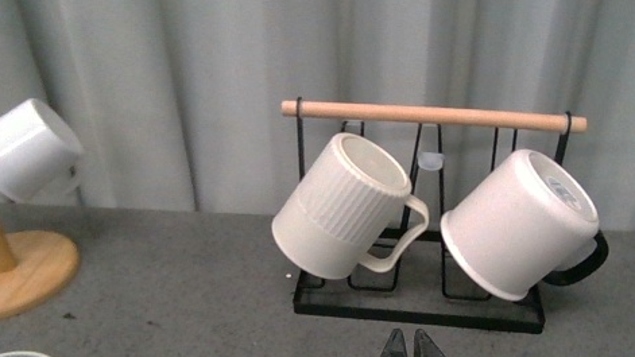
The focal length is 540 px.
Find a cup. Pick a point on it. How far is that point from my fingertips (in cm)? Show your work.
Where the fingertips would meet: at (393, 343), depth ≈ 10.0 cm
Cup: at (355, 189), depth ≈ 40.2 cm
Ahead = object depth − fingertip depth = 40.2 − 10.0 = 30.2 cm
Right of the fingertips ≈ -0.5 cm
Down from the fingertips ≈ -4.8 cm
Distance = √(ahead² + right² + down²) = √(30.2² + (-0.5)² + (-4.8)²) = 30.6 cm
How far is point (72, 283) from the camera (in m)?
0.529
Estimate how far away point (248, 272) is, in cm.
54.4
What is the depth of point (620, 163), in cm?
58.8
